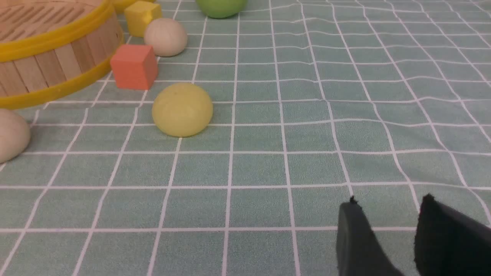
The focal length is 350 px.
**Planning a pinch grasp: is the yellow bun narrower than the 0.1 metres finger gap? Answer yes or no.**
yes

